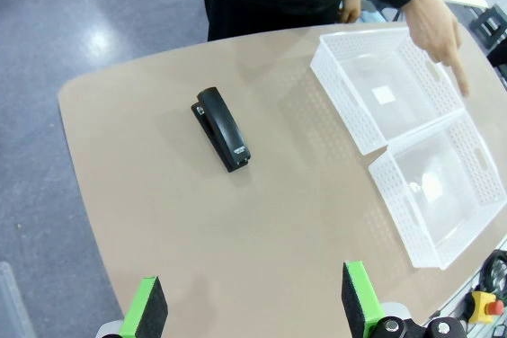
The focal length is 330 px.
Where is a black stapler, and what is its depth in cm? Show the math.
Location: (210, 109)
Edge pixels: (200, 92), (241, 166)
Size in pixels = sqrt((241 - 200)^2 + (166 - 92)^2) = 85 px
Actual size ≈ 11.7 cm
Depth = focal length * actual size / size in pixels = 330 * 11.7 / 85 = 45.4 cm
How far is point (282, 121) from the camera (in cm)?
51.2
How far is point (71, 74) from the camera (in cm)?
149.0
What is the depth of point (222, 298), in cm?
41.5
